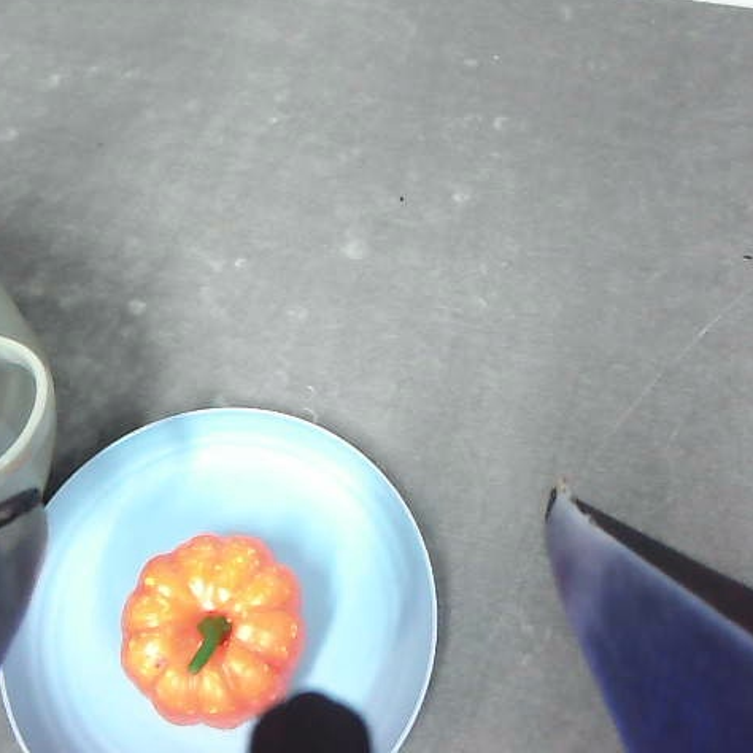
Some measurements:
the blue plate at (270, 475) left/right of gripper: Left
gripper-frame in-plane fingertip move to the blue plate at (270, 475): Left: 1.4 centimeters; down: 12.0 centimeters
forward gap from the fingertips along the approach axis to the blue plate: 22.2 centimeters
